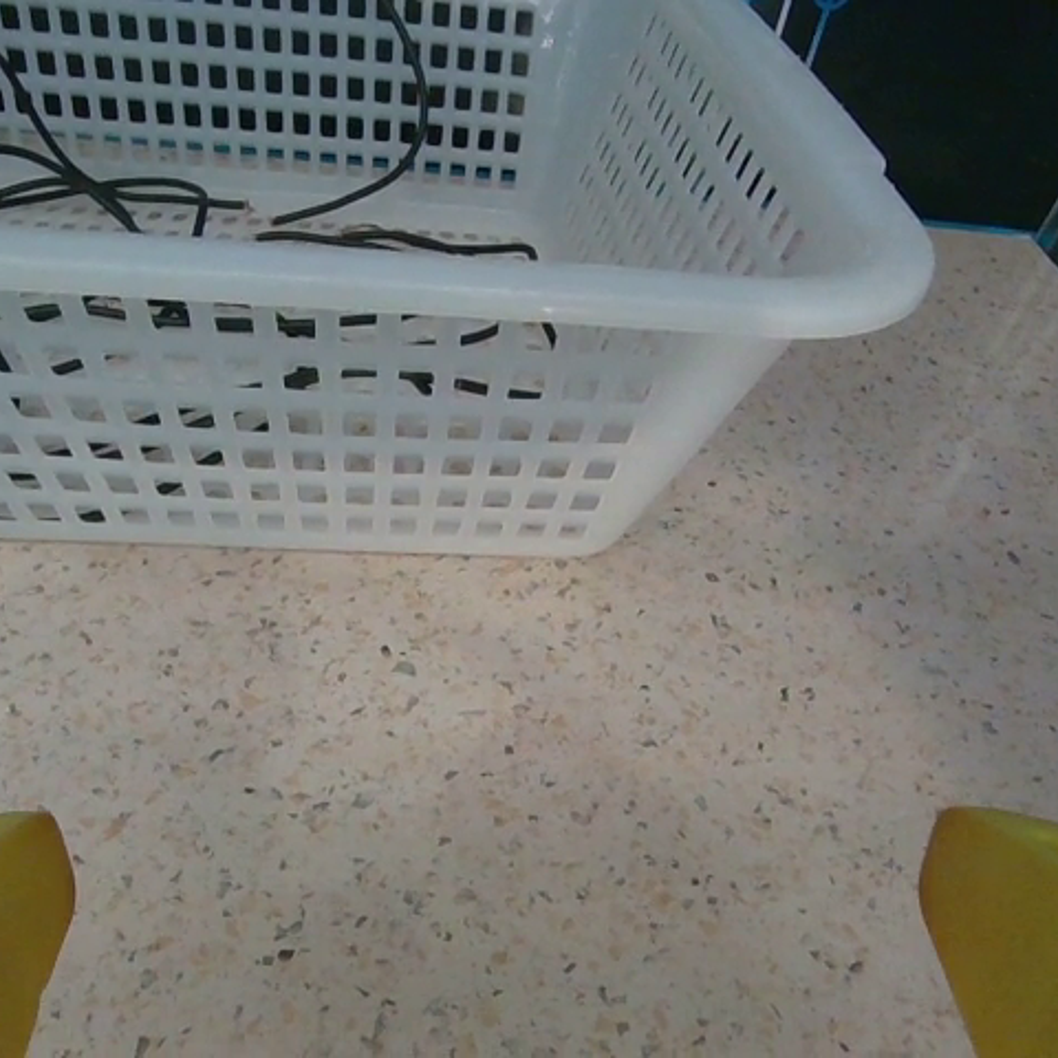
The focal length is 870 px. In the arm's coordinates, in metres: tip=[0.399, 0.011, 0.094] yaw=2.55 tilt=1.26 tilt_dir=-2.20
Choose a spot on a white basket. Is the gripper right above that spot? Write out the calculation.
White basket: pixel (710, 214)
Where the gripper would land: below the picture
Gap right in the picture ≈ 0.058 m
Gap up in the picture ≈ 0.177 m
Picture right, in the arm's axes = (cos(yaw), sin(yaw)) = (cos(2.55), sin(2.55)) = (-0.830, 0.558)
Picture up, in the arm's axes = (-sin(yaw), cos(yaw)) = (-0.558, -0.830)
Move = gap right × picture right + gap up × picture up = 0.058 × (-0.830, 0.558) + 0.177 × (-0.558, -0.830) = (-0.147, -0.115) m
Goal = tip + move = (0.399, 0.011) + (-0.147, -0.115) = (0.252, -0.104) m
Length of the move = √((-0.147)² + (-0.115)²) = 0.187 m
Lined up (within 0.02 m)? 0.187 ≥ 0.02, so no
